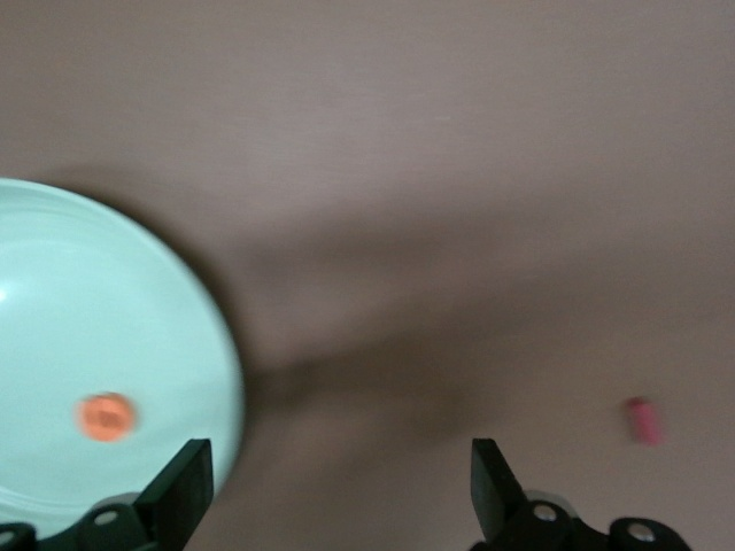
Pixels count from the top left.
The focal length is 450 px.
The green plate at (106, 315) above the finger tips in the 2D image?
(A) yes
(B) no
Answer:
(A) yes
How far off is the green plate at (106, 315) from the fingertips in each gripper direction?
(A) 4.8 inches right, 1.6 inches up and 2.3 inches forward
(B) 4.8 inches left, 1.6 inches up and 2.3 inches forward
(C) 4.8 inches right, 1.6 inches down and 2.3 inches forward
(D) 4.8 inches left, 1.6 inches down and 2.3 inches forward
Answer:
(B) 4.8 inches left, 1.6 inches up and 2.3 inches forward
